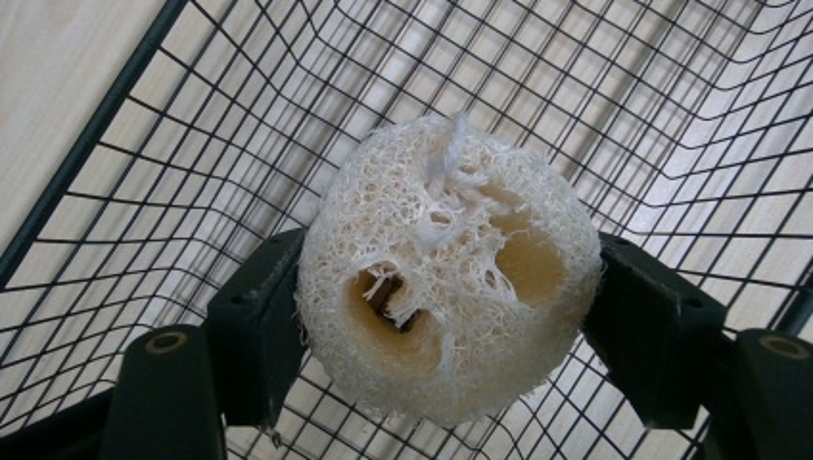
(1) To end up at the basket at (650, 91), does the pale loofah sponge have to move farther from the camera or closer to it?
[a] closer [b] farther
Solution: b
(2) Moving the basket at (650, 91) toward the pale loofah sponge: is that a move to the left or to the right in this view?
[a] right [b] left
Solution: b
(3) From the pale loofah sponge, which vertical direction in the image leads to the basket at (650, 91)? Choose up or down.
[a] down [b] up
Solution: b
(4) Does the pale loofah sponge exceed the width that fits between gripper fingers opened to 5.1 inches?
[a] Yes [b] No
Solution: b
